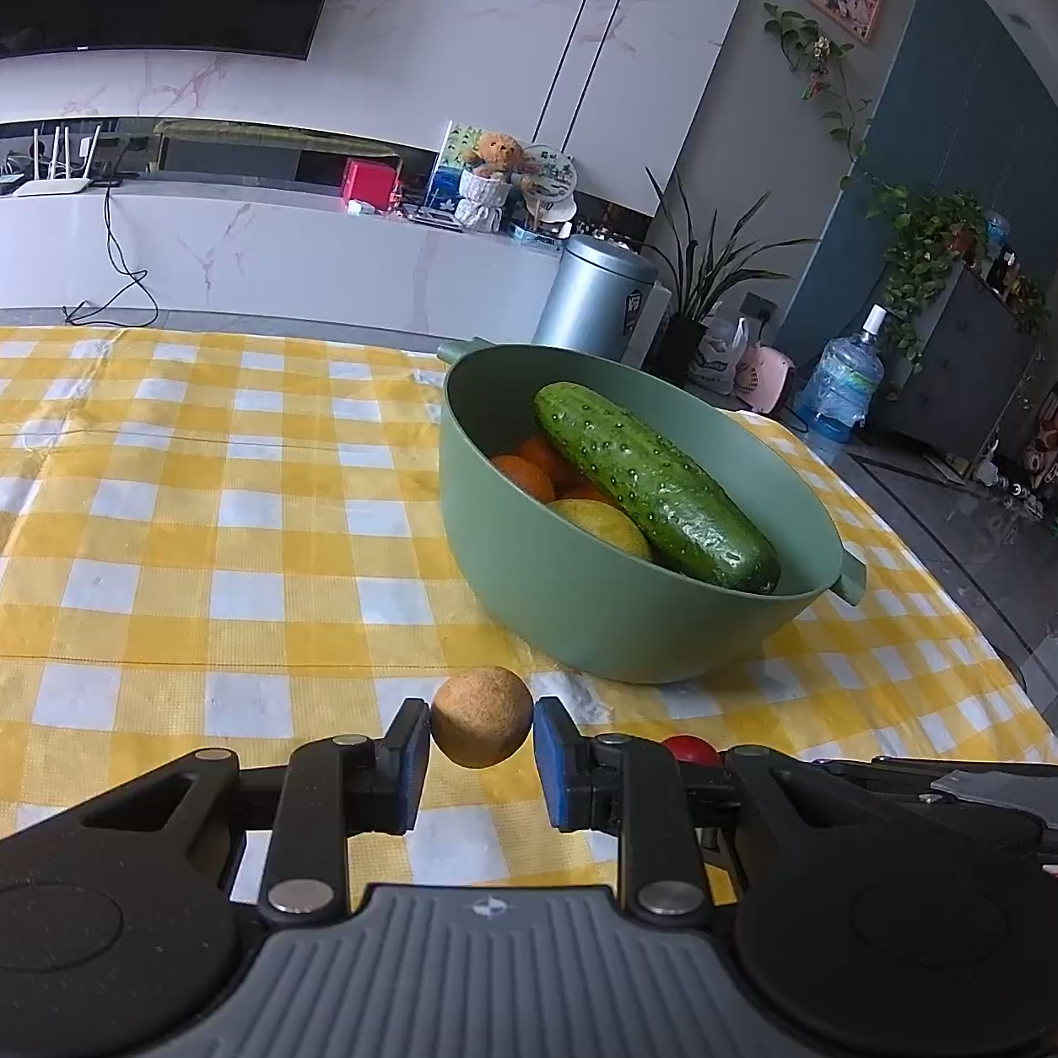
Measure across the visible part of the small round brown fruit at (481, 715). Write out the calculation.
Real size: about 2.5 cm
Edge pixels: (481, 667), (481, 768)
Apparent size = 768 - 667 = 101 px
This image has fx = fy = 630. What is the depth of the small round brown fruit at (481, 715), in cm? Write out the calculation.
Depth = focal length * real size / apparent size = 630 * 2.5 / 101 = 15.6 cm
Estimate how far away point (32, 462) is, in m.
0.26
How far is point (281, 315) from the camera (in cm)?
149.8
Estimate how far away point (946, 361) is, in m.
2.22
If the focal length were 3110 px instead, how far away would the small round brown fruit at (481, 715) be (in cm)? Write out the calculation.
Depth = focal length * real size / apparent size = 3110 * 2.5 / 101 = 77.0 cm
